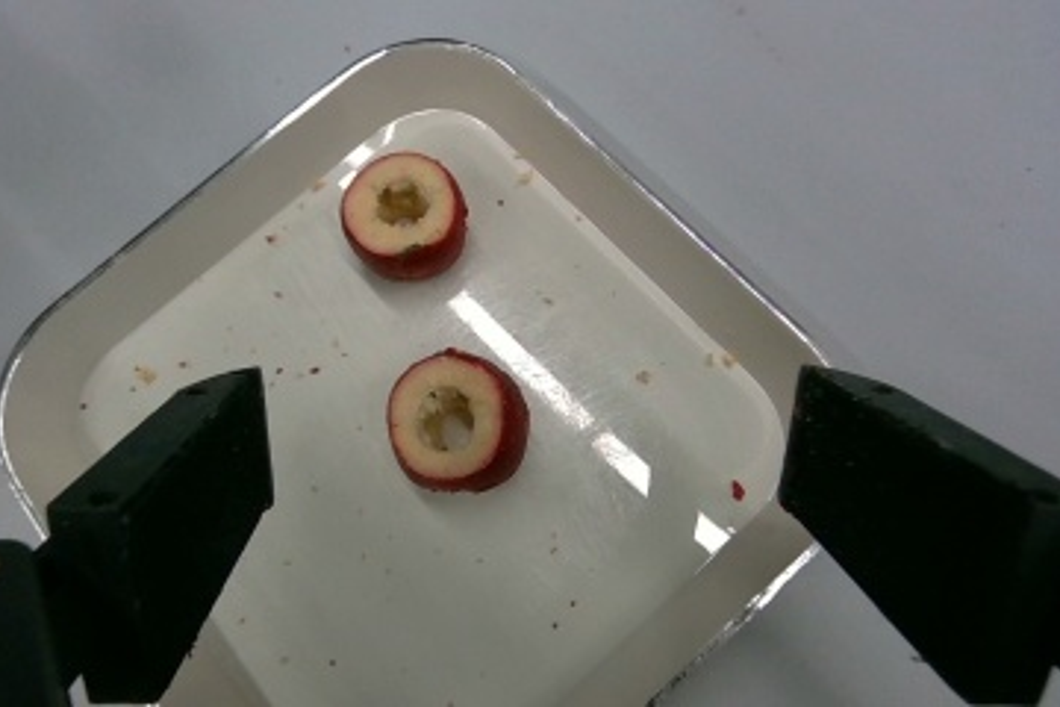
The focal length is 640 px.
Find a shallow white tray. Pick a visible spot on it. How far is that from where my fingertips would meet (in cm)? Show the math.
Where the fingertips would meet: pixel (517, 390), depth ≈ 11.2 cm
Shallow white tray: pixel (540, 593), depth ≈ 14.0 cm
Forward = object depth - fingertip depth = 14.0 - 11.2 = 2.8 cm
Right of the fingertips ≈ 0.7 cm
Down from the fingertips ≈ 4.6 cm
Straight-line distance = √(forward² + right² + down²) = √(2.8² + 0.7² + 4.6²) = 5.4 cm
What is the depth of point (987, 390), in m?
0.144
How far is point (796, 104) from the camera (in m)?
0.165
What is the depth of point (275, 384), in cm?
15.8
